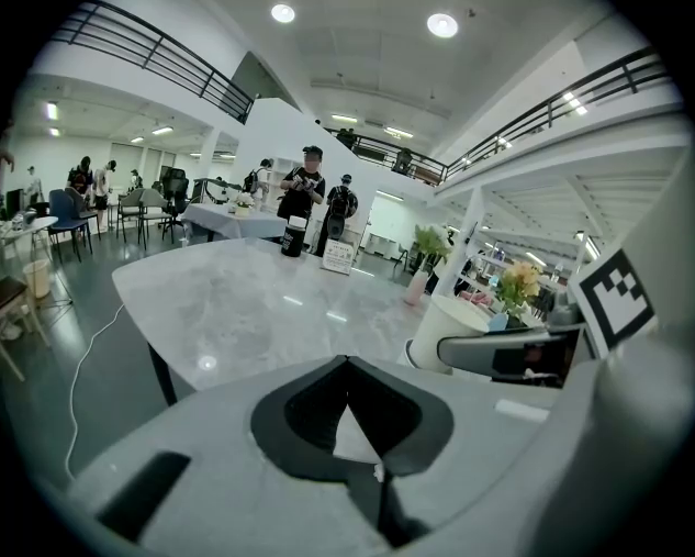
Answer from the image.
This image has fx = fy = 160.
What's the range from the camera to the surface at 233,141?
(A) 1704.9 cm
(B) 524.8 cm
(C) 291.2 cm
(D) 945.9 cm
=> (C) 291.2 cm
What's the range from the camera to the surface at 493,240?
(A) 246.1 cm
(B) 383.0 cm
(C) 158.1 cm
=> (A) 246.1 cm
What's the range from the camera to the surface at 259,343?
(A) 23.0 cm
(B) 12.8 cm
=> (A) 23.0 cm
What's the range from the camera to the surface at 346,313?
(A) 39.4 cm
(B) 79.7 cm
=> (A) 39.4 cm
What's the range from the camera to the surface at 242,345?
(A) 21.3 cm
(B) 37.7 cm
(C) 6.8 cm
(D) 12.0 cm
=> (A) 21.3 cm
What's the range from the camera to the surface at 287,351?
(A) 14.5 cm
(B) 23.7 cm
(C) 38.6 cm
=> (B) 23.7 cm
